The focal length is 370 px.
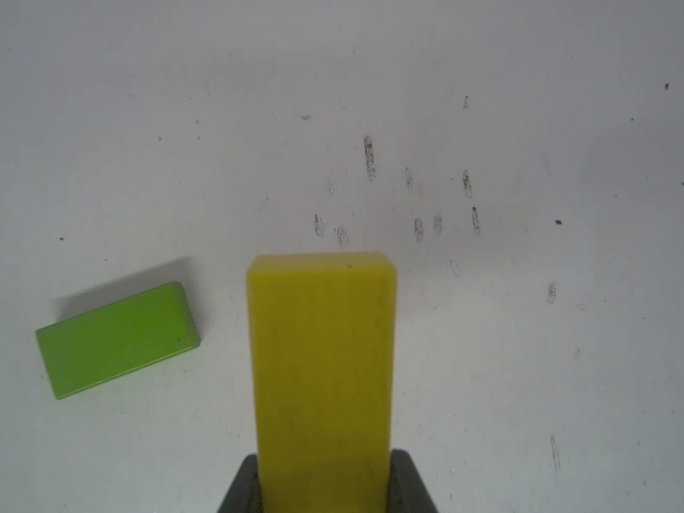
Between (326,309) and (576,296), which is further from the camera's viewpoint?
(576,296)

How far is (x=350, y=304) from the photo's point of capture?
7.5 cm

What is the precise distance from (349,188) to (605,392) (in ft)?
0.54

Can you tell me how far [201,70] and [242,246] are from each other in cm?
8.6

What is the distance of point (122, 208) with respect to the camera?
16.4 cm

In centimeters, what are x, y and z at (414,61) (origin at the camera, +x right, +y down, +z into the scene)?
(3.7, -9.7, 20.5)

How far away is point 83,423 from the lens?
152 mm

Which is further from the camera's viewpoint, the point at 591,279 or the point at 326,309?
the point at 591,279

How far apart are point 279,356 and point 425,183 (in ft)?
0.48

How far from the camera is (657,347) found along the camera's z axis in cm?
22.0

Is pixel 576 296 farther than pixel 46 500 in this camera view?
Yes

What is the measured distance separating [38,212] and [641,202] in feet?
1.02

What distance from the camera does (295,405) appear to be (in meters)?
0.08

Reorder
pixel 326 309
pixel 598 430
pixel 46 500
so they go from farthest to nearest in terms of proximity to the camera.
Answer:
pixel 598 430 → pixel 46 500 → pixel 326 309

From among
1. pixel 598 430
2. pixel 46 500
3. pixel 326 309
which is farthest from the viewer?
pixel 598 430

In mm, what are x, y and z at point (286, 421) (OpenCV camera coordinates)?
(-12, 32, 76)

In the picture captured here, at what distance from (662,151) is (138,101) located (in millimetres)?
284

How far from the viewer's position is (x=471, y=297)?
199 millimetres

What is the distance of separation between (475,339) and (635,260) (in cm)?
10.1

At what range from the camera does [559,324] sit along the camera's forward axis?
20.9cm

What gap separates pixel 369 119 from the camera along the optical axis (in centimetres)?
19.6

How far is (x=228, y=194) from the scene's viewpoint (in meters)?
0.18

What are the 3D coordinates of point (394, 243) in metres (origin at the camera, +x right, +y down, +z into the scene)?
(0.026, -0.006, 0.193)
